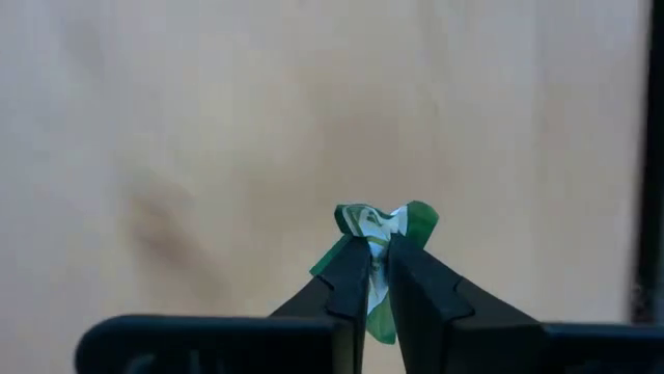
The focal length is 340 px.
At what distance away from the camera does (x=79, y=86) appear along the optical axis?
13.3cm

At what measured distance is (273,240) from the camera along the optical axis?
0.494 ft

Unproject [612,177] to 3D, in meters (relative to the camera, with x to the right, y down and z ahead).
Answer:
(0.125, -0.006, 0.149)

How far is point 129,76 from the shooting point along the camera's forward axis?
13.3cm

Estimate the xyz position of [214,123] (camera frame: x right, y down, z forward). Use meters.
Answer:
(-0.050, -0.028, 0.138)

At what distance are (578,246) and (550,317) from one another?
38 millimetres

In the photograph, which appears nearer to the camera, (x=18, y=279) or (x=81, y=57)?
(x=81, y=57)

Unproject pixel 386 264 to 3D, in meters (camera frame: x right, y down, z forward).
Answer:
(0.015, 0.021, 0.096)

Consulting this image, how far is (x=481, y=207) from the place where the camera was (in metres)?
0.150

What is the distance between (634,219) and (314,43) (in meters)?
0.164

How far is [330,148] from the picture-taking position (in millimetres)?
142

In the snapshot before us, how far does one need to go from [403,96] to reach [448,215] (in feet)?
0.185

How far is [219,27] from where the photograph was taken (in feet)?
0.428

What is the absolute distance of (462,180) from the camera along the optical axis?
14.7 centimetres

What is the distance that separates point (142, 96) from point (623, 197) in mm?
213

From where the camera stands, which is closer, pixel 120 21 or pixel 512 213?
pixel 120 21

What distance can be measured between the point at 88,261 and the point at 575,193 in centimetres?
22.2

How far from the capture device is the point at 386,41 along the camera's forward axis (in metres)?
0.133

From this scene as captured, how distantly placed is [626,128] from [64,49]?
0.769ft

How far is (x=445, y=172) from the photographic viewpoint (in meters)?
0.146
